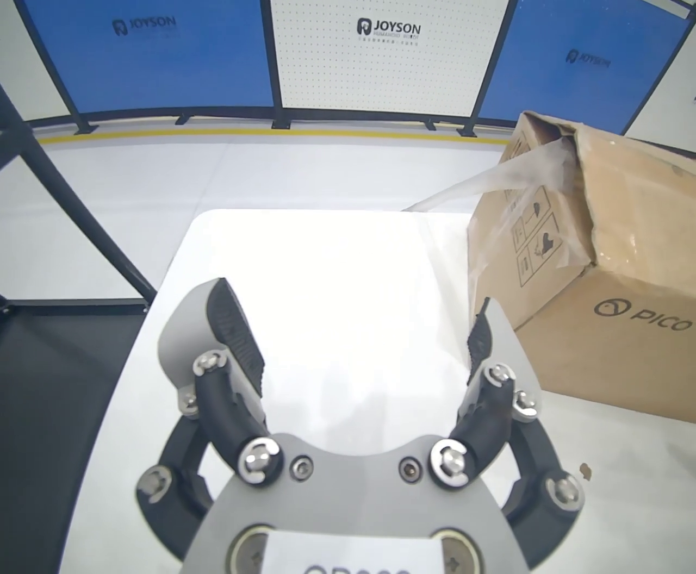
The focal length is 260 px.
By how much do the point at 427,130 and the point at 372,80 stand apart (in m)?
0.563

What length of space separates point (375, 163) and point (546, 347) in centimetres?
171.0

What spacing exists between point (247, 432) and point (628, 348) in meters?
0.244

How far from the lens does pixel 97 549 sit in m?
0.161

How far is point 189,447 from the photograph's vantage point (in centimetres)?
7.5

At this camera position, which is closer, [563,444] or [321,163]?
[563,444]

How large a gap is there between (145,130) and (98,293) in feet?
4.737

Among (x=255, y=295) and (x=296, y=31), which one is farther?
(x=296, y=31)

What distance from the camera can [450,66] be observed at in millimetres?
1688

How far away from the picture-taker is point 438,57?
1642mm

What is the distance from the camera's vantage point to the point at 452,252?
363mm

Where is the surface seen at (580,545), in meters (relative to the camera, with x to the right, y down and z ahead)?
(0.178, 0.205, 0.176)

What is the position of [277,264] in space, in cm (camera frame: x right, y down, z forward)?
(-9.9, -2.8, 33.1)

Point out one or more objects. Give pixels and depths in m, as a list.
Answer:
- box [598, 262]: 0.132 m

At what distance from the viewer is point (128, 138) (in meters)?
1.661

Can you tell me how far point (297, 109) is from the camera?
1.838m

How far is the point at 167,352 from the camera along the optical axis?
84 millimetres

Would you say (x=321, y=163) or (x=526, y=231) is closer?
(x=526, y=231)
